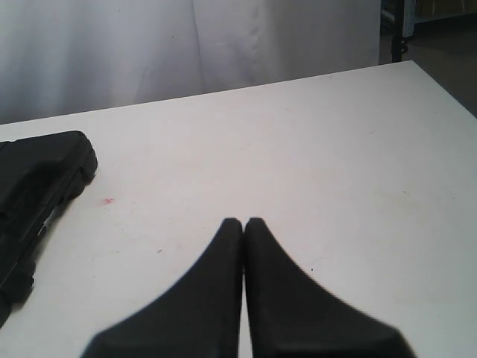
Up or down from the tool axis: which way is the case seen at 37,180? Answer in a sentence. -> Shift down.
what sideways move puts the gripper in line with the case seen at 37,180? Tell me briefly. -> About 241 mm left, I think.
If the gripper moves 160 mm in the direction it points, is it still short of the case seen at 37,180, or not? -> Yep.
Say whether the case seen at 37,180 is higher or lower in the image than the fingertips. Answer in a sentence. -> The case seen at 37,180 is higher in the image.
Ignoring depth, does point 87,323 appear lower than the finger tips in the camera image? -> Yep.
